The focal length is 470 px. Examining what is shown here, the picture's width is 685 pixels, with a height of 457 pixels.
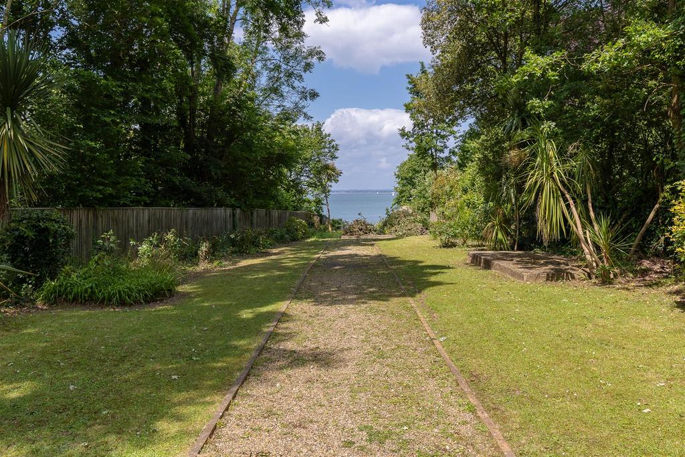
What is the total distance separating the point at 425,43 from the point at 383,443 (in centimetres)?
1985

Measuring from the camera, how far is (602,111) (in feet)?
37.0

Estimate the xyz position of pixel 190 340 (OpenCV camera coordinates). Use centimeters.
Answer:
(-203, 149, 624)

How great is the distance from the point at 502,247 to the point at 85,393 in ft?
48.1

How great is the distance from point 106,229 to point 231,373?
8.96 m

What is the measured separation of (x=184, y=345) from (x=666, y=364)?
5.58 m

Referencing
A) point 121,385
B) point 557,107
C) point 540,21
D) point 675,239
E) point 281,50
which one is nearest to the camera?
point 121,385

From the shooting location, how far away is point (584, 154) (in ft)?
34.7

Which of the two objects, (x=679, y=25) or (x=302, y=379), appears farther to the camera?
(x=679, y=25)

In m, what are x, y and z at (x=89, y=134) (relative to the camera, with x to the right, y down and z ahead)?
(-6.88, -2.57, 12.73)

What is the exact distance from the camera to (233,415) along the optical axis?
156 inches

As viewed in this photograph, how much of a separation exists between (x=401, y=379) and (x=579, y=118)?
395 inches

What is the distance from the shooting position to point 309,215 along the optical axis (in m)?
35.7

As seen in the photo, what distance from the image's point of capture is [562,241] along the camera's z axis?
14562 mm

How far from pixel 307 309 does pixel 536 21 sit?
1349 centimetres

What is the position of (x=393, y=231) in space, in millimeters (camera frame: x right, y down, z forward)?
(3865, 253, 35312)

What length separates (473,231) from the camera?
18.9 metres

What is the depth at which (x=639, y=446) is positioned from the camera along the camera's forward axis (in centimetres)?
334

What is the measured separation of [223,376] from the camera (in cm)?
489

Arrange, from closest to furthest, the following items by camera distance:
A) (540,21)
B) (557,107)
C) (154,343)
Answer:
(154,343), (557,107), (540,21)

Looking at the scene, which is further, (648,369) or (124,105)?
(124,105)

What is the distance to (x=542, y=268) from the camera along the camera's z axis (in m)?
11.2
